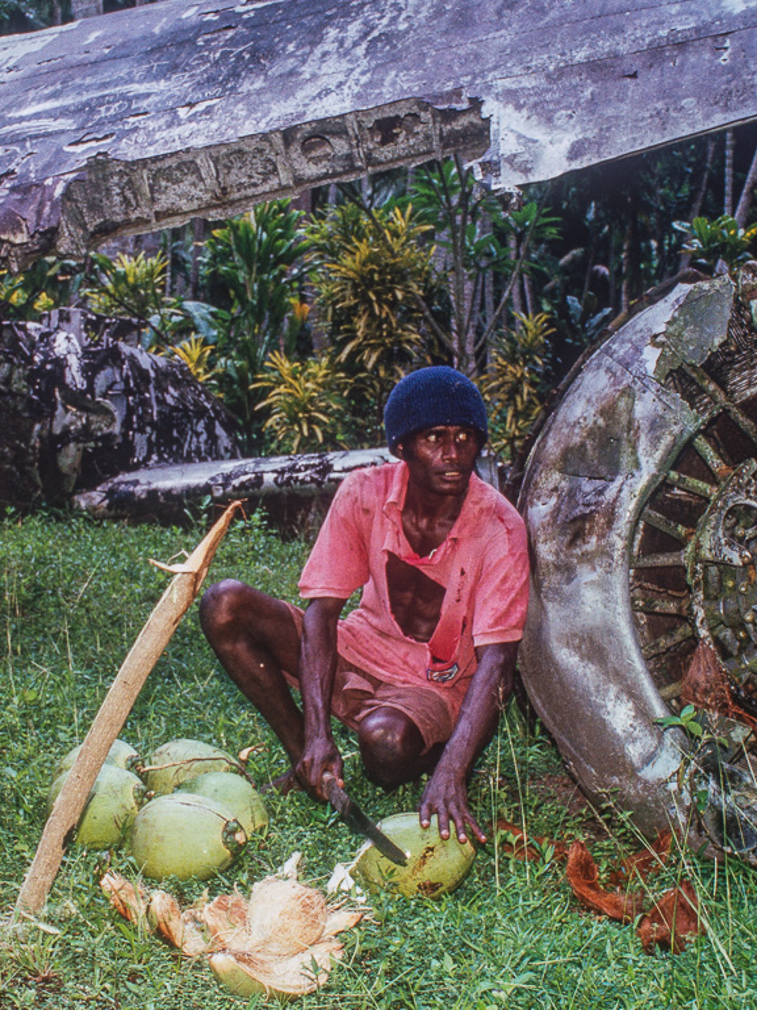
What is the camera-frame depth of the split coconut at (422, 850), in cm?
274.4
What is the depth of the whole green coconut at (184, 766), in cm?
316.4
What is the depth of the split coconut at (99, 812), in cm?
296.3
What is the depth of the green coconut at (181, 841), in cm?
277.1
